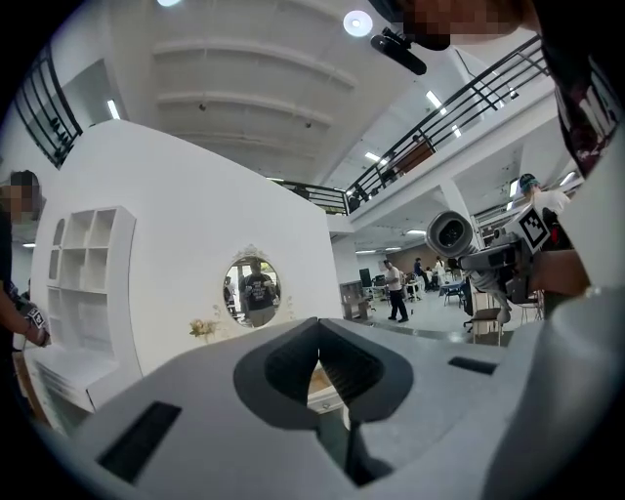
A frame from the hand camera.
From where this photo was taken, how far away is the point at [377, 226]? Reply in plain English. In this image, the depth of the point at [377, 226] is roughly 13.5 feet.
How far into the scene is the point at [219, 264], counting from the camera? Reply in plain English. From the lens, the point at [219, 264] is about 3.3 feet away.
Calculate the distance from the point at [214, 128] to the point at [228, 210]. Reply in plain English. The segment joining the point at [214, 128] and the point at [228, 210] has a length of 15.5 feet.
